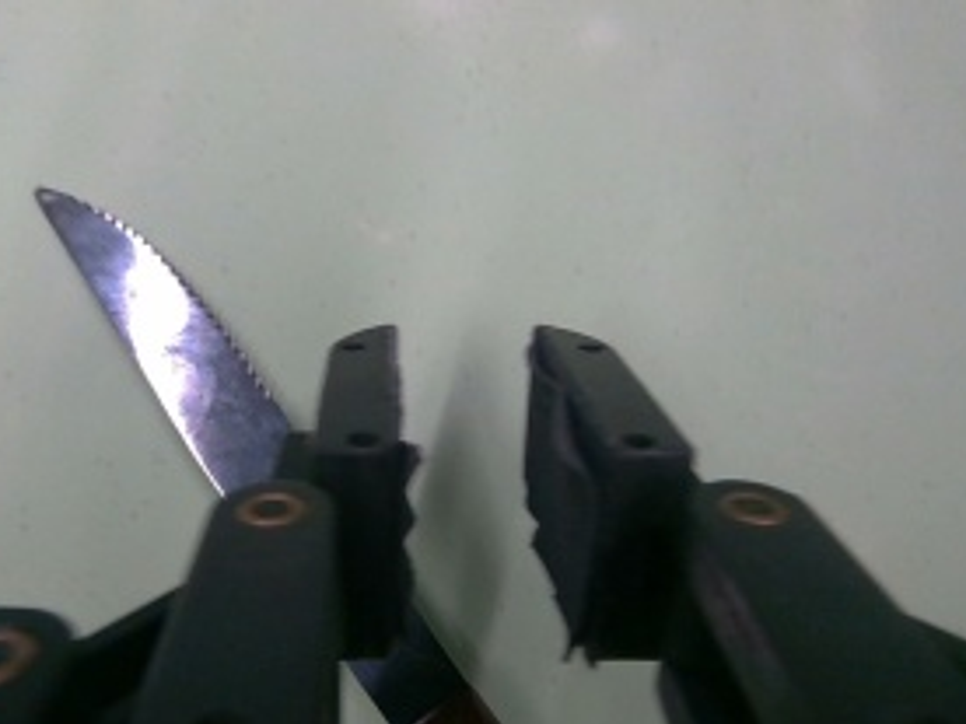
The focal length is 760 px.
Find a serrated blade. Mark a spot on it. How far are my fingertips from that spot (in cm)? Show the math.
Where the fingertips would meet: pixel (446, 387), depth ~ 10.8 cm
Serrated blade: pixel (208, 389), depth ~ 12.7 cm
Ahead = object depth - fingertip depth = 12.7 - 10.8 = 1.9 cm
Right of the fingertips ~ -3.9 cm
Down from the fingertips ~ 0.0 cm
Distance = sqrt(ahead**2 + right**2 + down**2) = sqrt(1.9**2 + (-3.9)**2 + 0.0**2) = 4.3 cm
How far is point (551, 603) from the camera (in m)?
0.122
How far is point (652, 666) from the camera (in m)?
0.120
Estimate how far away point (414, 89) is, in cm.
13.9
